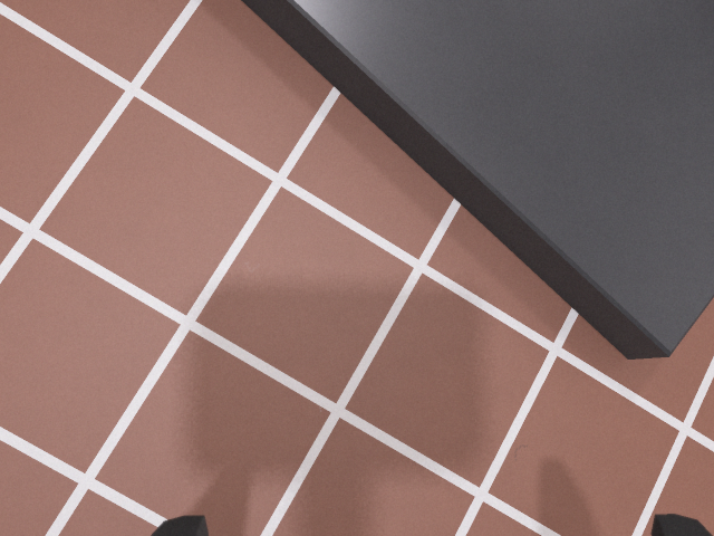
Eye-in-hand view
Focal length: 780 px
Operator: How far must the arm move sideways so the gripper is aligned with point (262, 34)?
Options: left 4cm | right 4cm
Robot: left 4cm
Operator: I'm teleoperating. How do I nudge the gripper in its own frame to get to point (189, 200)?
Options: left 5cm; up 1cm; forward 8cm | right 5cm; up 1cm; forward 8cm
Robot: left 5cm; up 1cm; forward 8cm
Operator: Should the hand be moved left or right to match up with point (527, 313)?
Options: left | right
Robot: right
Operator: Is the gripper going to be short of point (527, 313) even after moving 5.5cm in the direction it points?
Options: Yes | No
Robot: Yes
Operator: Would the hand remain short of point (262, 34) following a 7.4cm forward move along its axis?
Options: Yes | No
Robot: Yes
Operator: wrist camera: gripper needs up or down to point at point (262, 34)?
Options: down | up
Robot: up
